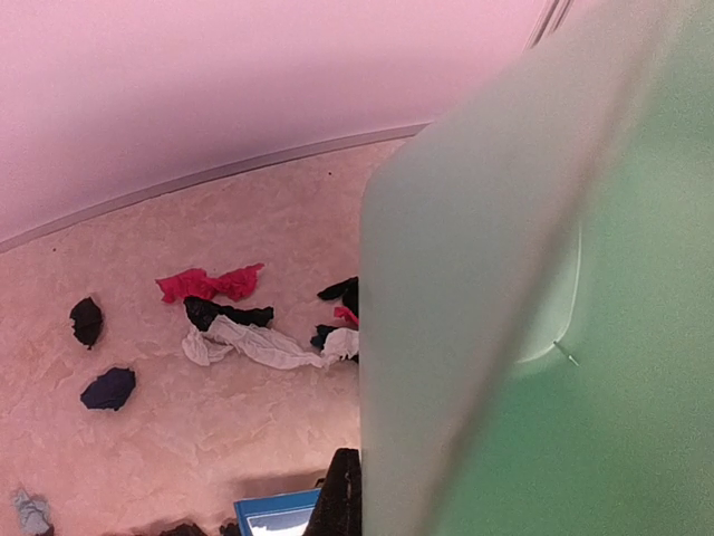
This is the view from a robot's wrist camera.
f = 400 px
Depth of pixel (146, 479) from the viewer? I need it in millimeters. 298 mm
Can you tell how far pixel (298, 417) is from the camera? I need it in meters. 0.363 m
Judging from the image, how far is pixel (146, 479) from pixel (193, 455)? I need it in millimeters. 55 mm
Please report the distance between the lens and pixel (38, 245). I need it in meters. 0.392 m
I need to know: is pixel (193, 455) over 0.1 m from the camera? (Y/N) Y
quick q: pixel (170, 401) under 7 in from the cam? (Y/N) N
